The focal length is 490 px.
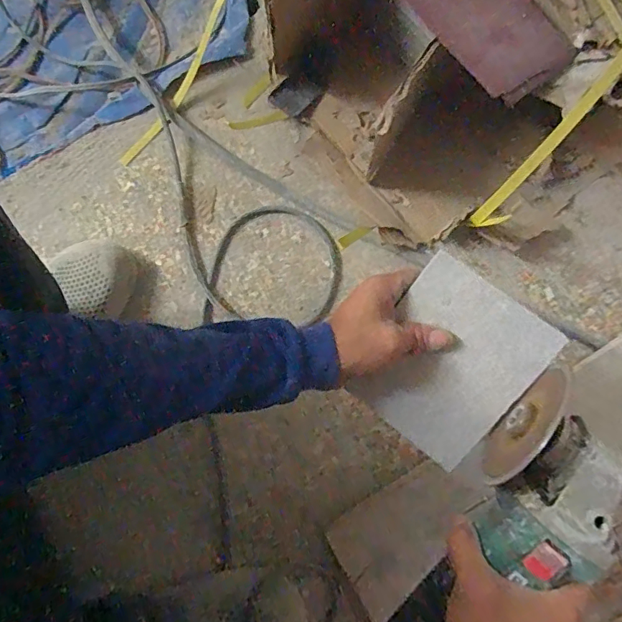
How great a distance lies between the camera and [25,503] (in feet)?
1.516

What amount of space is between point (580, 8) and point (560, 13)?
0.064ft

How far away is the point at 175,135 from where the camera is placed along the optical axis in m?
0.609

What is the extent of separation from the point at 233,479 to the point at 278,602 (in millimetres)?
121

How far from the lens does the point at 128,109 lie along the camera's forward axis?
1.991ft

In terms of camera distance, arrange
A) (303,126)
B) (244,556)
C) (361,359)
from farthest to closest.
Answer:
(303,126), (244,556), (361,359)

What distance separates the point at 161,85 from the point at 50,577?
21.68 inches

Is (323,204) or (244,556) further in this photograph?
(323,204)

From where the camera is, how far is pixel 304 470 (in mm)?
591

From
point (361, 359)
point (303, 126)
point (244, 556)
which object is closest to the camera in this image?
point (361, 359)

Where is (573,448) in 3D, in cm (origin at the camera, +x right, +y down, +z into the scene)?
(17.6, 8.8, 36.8)

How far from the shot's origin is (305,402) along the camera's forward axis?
598mm

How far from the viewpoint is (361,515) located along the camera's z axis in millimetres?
578

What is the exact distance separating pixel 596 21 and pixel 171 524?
0.694 m

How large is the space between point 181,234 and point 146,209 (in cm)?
5.8

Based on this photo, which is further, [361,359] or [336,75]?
[336,75]

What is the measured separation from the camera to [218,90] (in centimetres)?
61.4

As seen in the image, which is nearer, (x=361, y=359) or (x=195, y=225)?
(x=361, y=359)

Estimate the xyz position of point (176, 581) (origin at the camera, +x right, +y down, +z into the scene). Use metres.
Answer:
(-0.139, 0.266, 0.539)

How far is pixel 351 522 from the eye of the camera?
57.7cm

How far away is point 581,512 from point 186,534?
379 mm

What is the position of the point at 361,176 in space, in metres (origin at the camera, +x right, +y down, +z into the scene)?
(0.063, -0.174, 0.608)

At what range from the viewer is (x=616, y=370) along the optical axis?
58.8 cm
